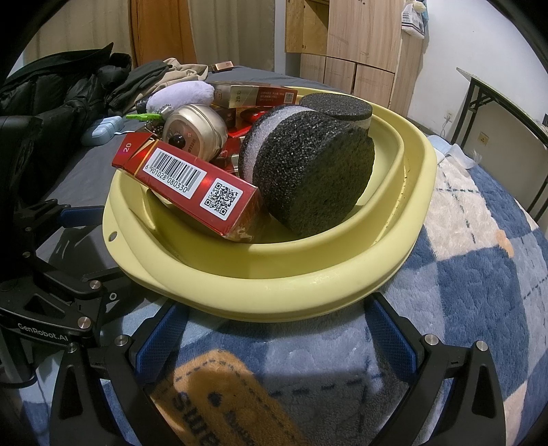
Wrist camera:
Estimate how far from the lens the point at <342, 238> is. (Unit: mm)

I'd say 93 mm.

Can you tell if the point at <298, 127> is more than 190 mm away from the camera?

No.

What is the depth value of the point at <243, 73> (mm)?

423 mm, roughly.

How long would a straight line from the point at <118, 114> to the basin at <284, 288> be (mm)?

That's roughly 513 mm.

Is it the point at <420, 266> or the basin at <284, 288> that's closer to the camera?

I'd say the basin at <284, 288>.

